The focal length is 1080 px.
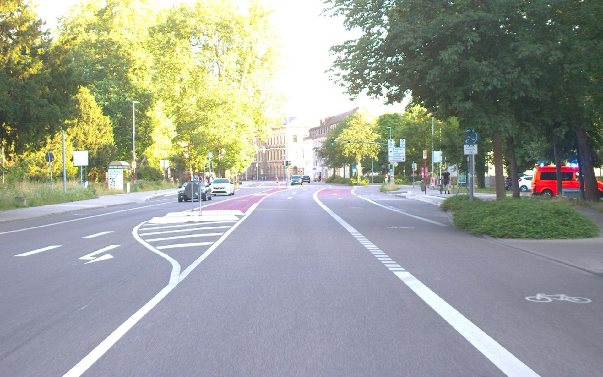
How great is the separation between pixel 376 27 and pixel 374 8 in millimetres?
1279

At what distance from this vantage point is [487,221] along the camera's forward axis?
27.6 meters

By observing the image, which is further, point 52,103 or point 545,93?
point 52,103

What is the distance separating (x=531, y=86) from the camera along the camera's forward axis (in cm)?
2851

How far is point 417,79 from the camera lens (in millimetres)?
29405

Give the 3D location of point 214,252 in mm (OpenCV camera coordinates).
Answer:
(-1616, 1279, 20590)

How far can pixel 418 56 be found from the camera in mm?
31314

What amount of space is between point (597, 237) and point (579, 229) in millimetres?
474

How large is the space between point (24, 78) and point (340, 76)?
1785 centimetres

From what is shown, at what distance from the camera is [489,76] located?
2843cm

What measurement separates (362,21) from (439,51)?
2.89 m

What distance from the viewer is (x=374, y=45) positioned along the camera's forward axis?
3023cm

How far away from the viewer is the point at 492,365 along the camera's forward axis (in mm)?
8637

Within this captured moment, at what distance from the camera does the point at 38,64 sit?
43.6 meters

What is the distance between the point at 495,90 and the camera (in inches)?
1111

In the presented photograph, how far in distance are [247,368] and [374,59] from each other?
74.8 feet

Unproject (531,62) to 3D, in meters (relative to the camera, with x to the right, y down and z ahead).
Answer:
(6.44, -3.39, 29.90)

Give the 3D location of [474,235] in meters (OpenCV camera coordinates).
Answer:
(4.41, 1.27, 27.09)

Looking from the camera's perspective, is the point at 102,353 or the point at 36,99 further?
the point at 36,99

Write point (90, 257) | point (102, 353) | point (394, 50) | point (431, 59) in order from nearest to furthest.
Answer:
point (102, 353) < point (90, 257) < point (431, 59) < point (394, 50)

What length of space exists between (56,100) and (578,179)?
36895 mm

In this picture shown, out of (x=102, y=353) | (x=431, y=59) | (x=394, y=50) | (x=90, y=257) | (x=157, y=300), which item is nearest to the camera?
(x=102, y=353)

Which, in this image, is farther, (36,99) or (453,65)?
(36,99)
